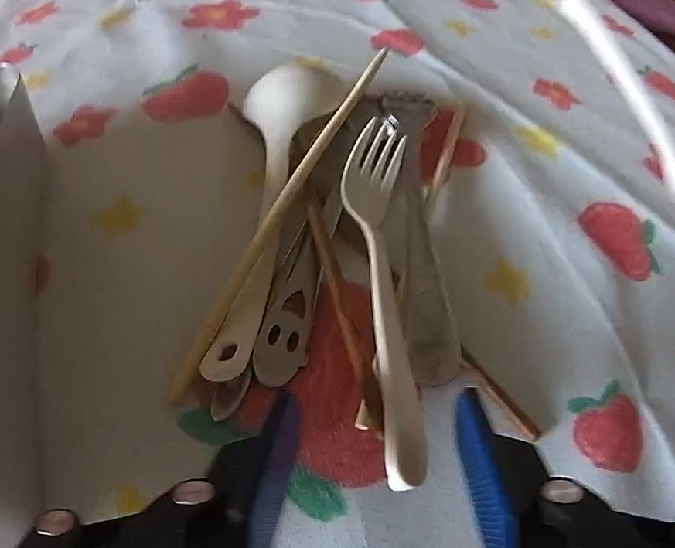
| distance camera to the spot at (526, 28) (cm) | 33.3 |
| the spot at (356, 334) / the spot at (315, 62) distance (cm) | 18.2 |
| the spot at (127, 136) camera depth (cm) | 21.9 |
